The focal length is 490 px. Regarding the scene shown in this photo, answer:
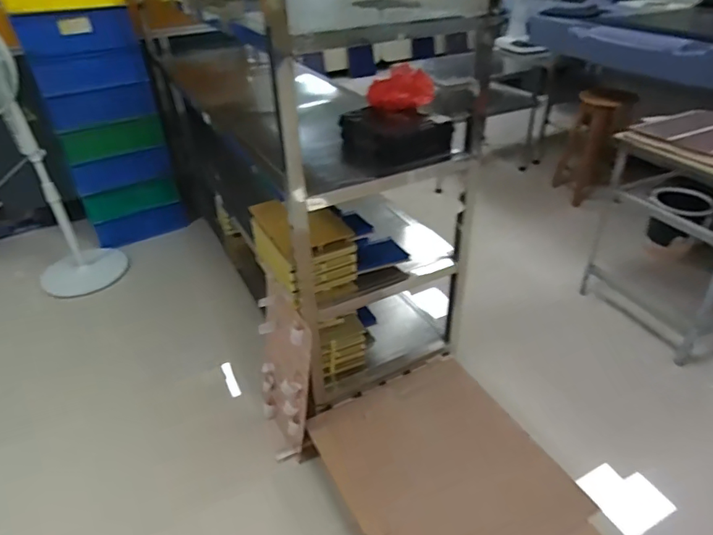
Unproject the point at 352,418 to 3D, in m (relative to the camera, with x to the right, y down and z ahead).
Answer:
(-0.012, 0.450, 1.458)

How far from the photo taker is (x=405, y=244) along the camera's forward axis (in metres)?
1.785

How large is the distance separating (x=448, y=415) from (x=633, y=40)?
207.4 centimetres

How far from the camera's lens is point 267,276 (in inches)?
59.58

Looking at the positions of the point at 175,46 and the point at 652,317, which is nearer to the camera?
the point at 652,317

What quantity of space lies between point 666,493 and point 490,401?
49.50 inches

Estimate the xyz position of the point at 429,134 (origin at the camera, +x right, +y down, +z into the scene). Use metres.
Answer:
(0.192, -0.348, 1.279)

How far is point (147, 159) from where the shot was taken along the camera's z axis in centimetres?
244.0

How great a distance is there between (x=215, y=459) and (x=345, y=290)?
128.5 cm

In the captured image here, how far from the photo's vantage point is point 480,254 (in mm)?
2434

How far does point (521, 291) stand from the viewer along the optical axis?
236.9cm

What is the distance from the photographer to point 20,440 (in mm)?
1757

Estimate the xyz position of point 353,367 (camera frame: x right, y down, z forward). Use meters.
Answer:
(-0.009, 0.332, 1.627)

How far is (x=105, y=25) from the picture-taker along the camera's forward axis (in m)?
2.095

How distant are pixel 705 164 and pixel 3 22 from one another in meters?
2.644

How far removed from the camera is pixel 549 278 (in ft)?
7.377

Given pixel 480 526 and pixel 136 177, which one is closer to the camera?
pixel 480 526

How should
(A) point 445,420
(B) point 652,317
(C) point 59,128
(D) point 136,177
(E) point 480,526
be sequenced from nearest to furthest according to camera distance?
(E) point 480,526 < (A) point 445,420 < (B) point 652,317 < (C) point 59,128 < (D) point 136,177

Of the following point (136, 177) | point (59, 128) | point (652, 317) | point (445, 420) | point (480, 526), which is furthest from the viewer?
point (136, 177)

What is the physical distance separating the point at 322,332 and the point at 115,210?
1530 millimetres

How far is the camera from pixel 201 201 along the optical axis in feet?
8.993

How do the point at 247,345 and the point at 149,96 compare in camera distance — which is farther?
the point at 247,345

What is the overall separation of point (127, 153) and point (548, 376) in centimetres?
233.2
